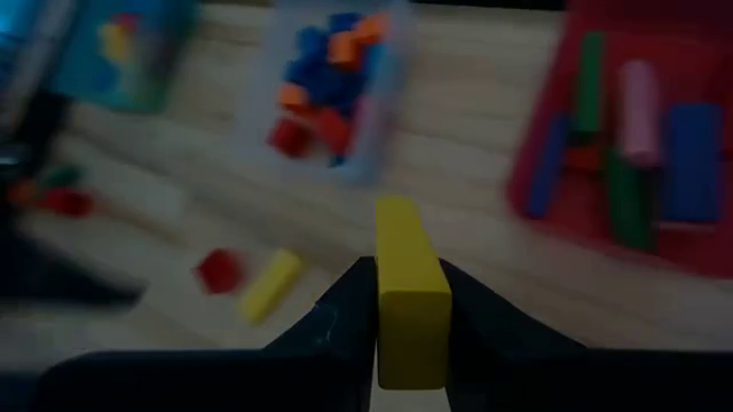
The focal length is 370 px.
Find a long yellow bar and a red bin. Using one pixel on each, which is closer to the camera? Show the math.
Long yellow bar: at (408, 291), depth ≈ 7.8 cm
Red bin: at (704, 262), depth ≈ 23.5 cm
Comparison: 7.8 < 23.5
Closer to the camera: long yellow bar
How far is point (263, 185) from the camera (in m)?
0.386
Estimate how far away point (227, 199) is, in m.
0.400
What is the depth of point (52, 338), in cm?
45.3
